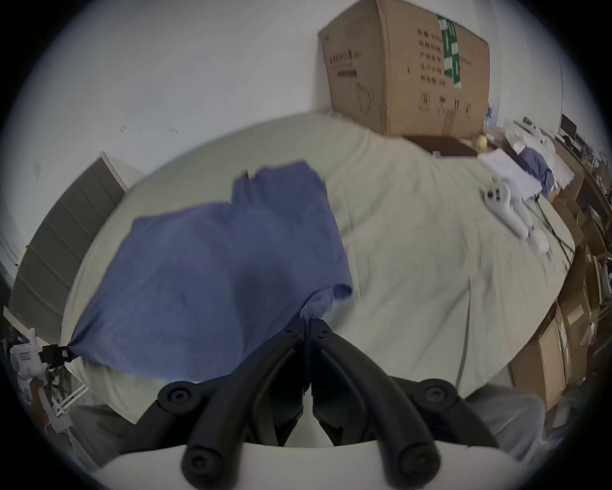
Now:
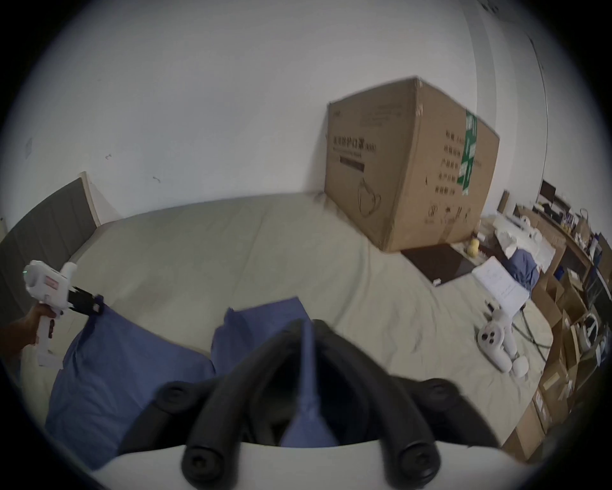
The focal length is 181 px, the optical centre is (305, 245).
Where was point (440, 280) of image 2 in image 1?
[439, 152]
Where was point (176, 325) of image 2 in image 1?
[203, 203]
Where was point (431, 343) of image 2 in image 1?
[430, 189]
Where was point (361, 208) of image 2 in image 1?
[362, 107]
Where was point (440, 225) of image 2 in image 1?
[438, 114]
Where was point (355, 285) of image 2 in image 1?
[354, 153]
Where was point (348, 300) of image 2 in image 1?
[347, 160]
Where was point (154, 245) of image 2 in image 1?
[182, 173]
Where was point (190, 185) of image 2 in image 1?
[206, 127]
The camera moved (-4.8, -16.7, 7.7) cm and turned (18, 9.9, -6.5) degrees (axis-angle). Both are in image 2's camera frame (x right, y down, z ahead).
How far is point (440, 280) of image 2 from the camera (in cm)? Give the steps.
Match in image 1: (439, 152)
Lens distortion: too large to triangulate
Depth ≈ 39.3 cm
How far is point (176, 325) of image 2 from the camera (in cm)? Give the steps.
Match in image 1: (203, 203)
Lens distortion: too large to triangulate
Depth ≈ 26.8 cm
